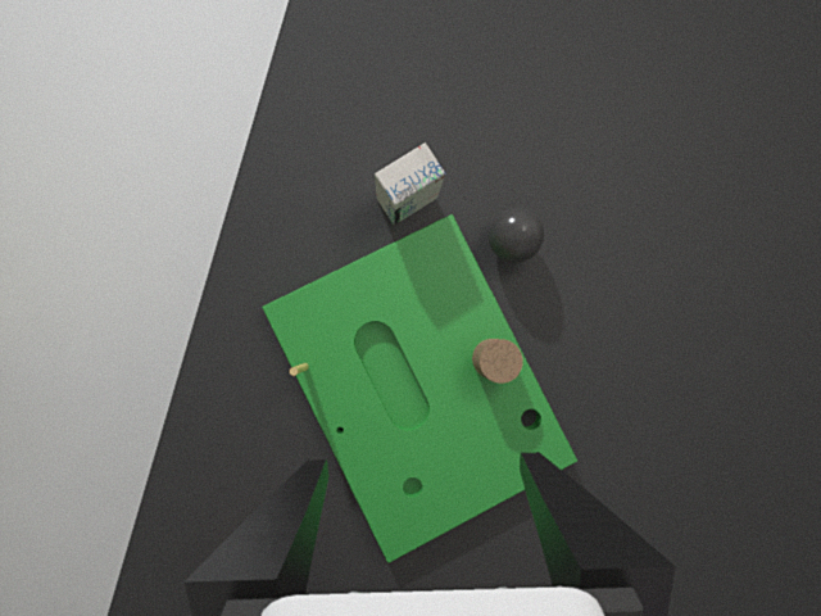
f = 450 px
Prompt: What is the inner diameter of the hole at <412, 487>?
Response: around 0.6 inches

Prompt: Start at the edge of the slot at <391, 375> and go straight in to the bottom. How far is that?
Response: around 0.3 inches

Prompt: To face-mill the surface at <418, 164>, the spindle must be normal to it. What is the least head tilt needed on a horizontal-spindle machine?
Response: around 90 degrees

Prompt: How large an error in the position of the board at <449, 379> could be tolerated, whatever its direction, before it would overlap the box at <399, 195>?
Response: around 0.5 inches

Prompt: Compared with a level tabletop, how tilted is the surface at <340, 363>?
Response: around 0 degrees

